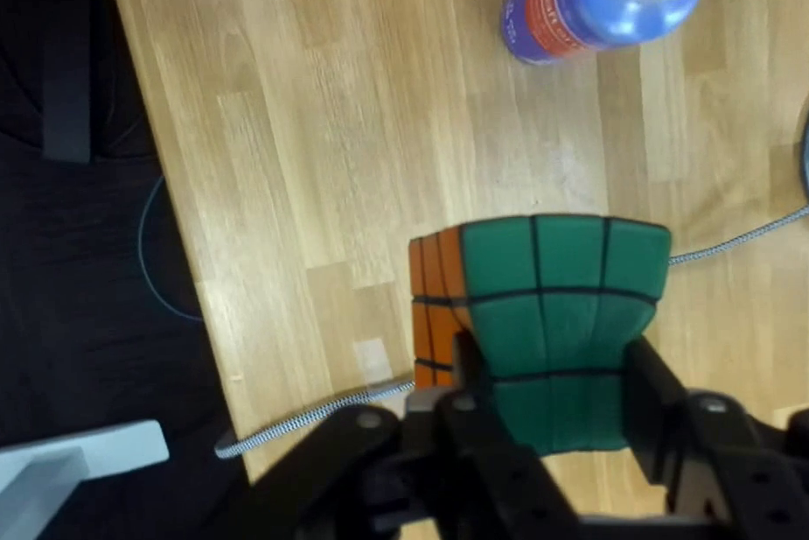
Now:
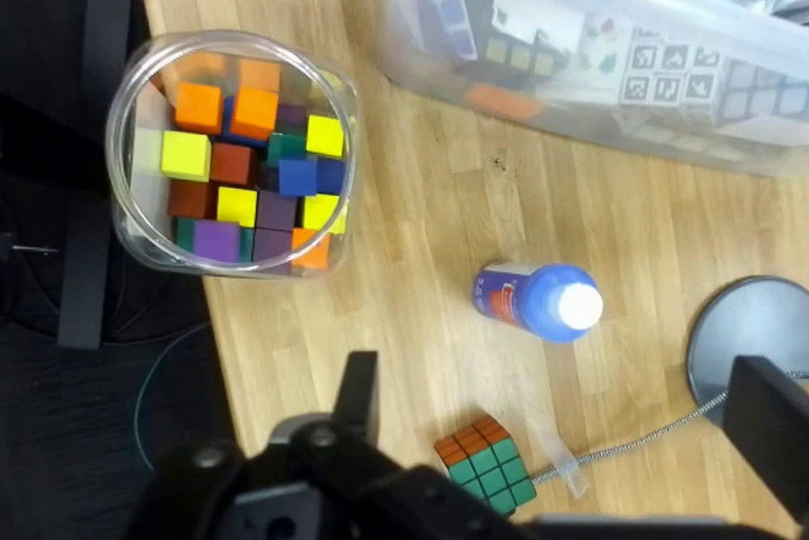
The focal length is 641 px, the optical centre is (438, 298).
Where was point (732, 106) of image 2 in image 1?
out of view
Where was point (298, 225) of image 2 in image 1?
out of view
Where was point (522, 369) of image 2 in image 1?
[568, 141]
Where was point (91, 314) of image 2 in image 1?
[76, 122]
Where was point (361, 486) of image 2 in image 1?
on the gripper
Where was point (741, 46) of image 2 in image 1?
out of view
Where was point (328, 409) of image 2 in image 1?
[298, 183]
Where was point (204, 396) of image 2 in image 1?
hidden
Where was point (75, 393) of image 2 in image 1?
[73, 215]
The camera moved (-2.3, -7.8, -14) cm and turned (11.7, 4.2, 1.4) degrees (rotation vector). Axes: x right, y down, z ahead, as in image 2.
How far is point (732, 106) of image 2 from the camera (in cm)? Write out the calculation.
Match in image 1: out of view, so can't triangulate
Estimated depth: about 39.8 cm
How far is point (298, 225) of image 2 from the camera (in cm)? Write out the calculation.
Match in image 1: out of view, so can't triangulate
Estimated depth: about 45.5 cm
